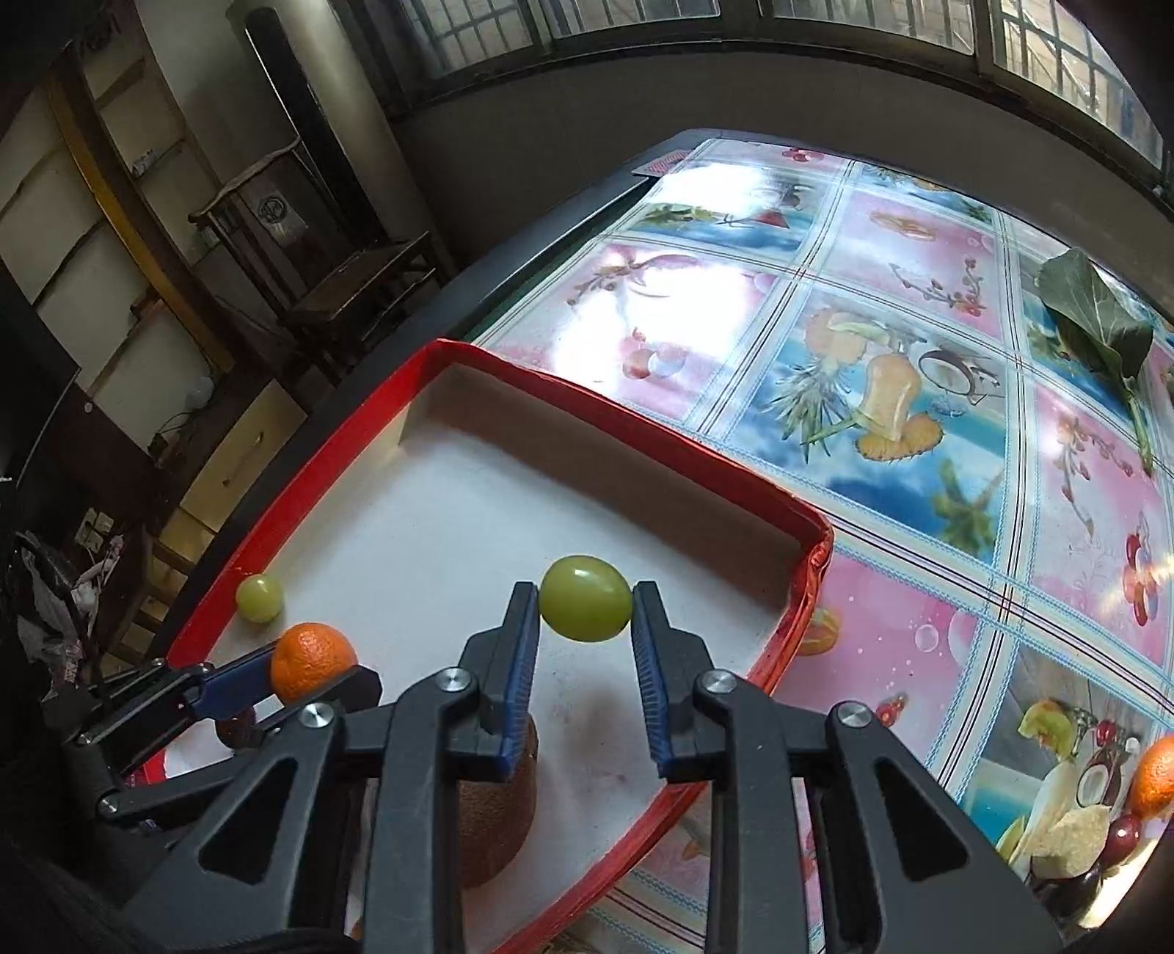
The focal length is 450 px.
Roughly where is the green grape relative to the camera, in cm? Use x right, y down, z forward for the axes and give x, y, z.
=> (0.1, 2.9, 11.0)
